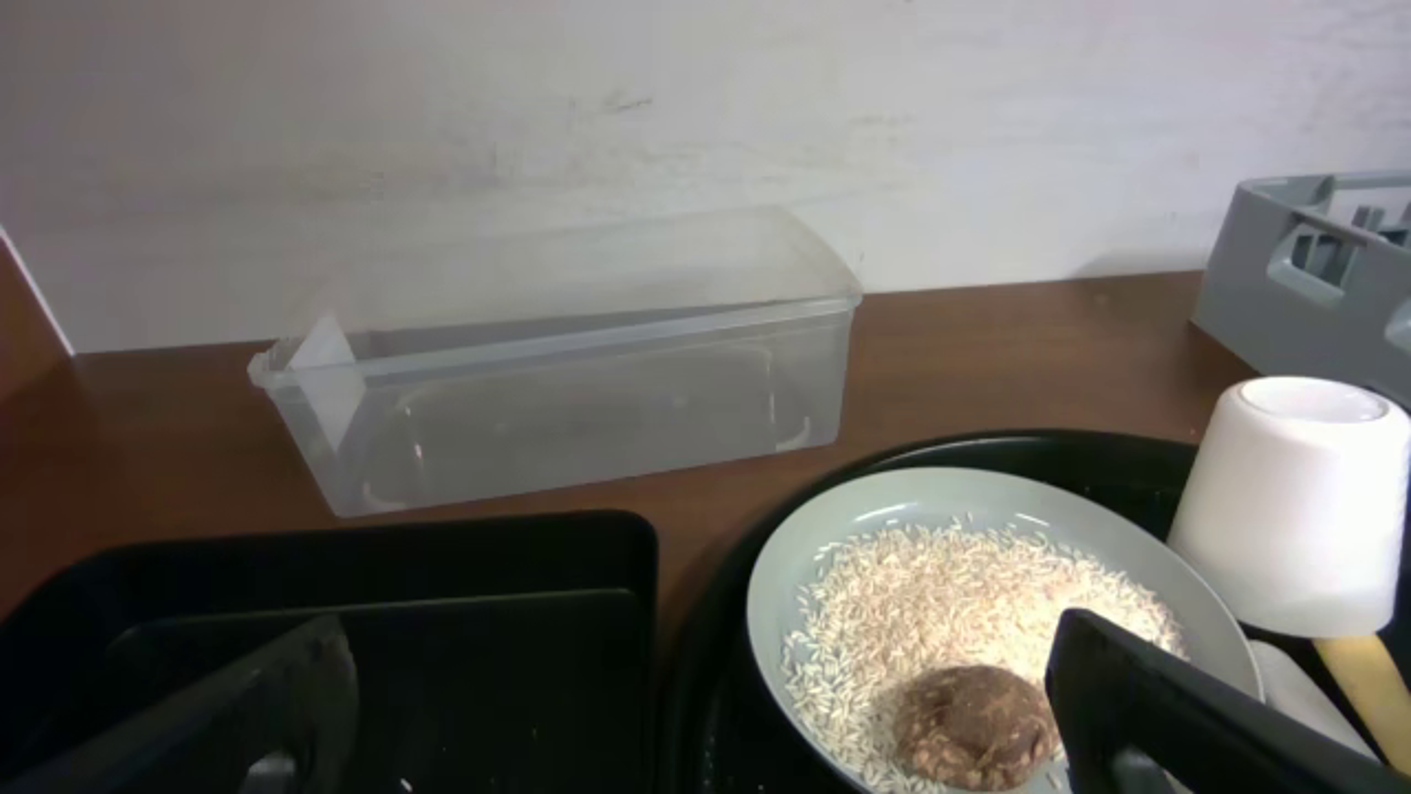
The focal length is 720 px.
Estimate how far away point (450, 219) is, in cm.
57.5
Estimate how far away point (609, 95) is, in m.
0.541
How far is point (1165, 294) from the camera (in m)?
0.582
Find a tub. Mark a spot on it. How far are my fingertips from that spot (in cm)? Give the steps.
Where the fingertips would meet: pixel (701, 653), depth ≈ 9.5 cm
Tub: pixel (578, 380), depth ≈ 36.2 cm
Forward = object depth - fingertip depth = 36.2 - 9.5 = 26.7 cm
Right of the fingertips ≈ -6.5 cm
Down from the fingertips ≈ -4.4 cm
Straight-line distance = √(forward² + right² + down²) = √(26.7² + (-6.5)² + (-4.4)²) = 27.8 cm
